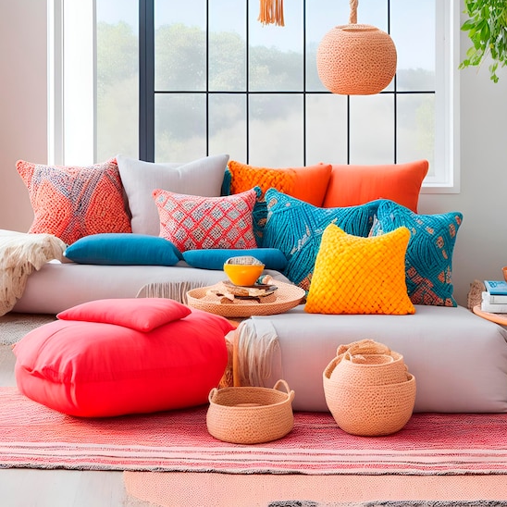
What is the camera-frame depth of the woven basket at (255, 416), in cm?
246.9
